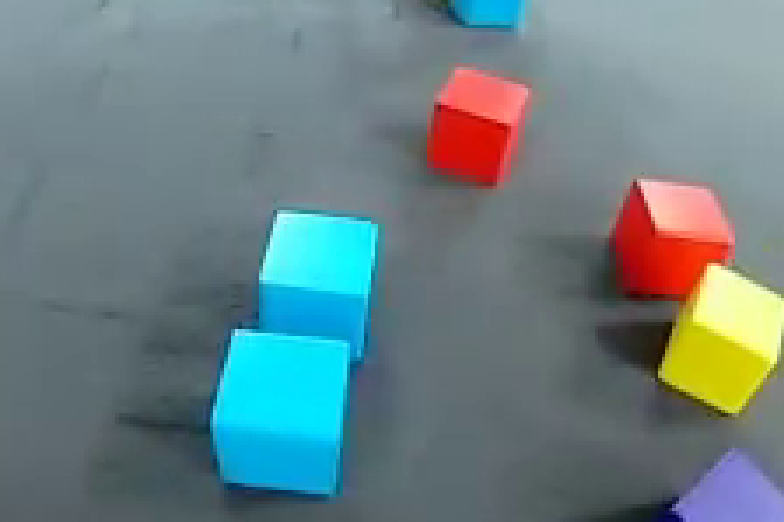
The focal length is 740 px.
Operator: Ignore everything else; how wide is the blue cube @ [281, 397] in cm? Round it.
Robot: 3 cm
Operator: depth from camera for the blue cube @ [281, 397]
Give it in cm. Round it.
Robot: 18 cm
